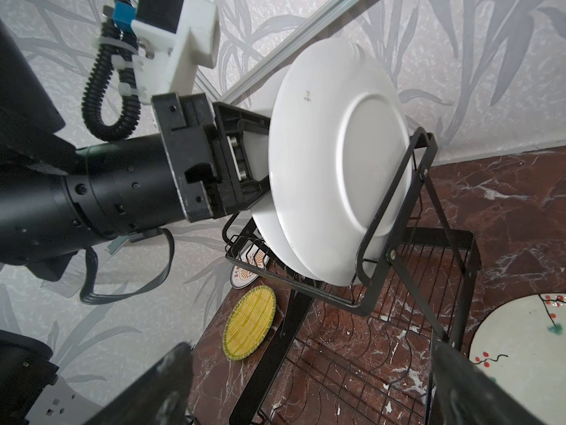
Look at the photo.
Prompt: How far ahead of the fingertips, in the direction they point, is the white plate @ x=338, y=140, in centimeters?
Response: 11.4 centimeters

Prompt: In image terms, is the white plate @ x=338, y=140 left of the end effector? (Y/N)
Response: N

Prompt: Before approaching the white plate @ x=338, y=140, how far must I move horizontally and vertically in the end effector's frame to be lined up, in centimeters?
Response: right 1.8 centimeters, then up 5.6 centimeters

